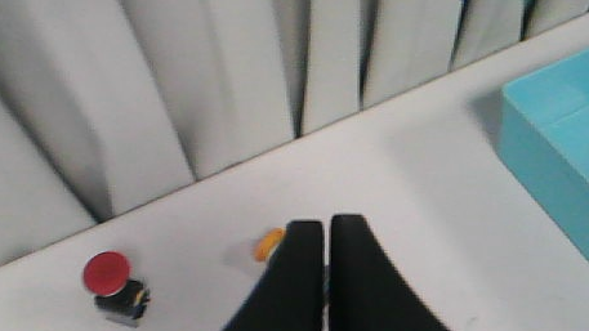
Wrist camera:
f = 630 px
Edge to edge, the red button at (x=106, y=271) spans 3.7 cm.
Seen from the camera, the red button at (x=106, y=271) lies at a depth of 52.4 cm.
